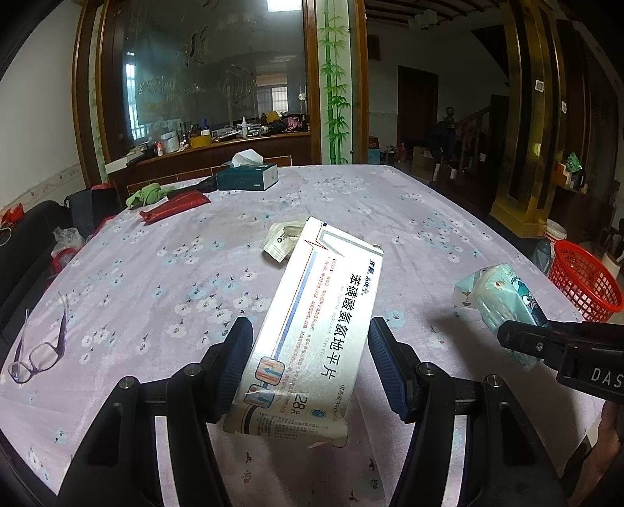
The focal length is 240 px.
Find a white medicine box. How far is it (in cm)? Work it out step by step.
Position in the image: (312, 332)
Edges: (263, 323), (365, 344)
Span in pixels = sqrt((365 - 263)^2 + (344 - 323)^2) = 104 px
Physical span ≈ 5.0 cm
Depth = focal length * physical span / span in pixels = 240 * 5.0 / 104 = 11.5 cm
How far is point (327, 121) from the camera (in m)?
1.16
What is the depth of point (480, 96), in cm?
320.2
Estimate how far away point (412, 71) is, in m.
3.39
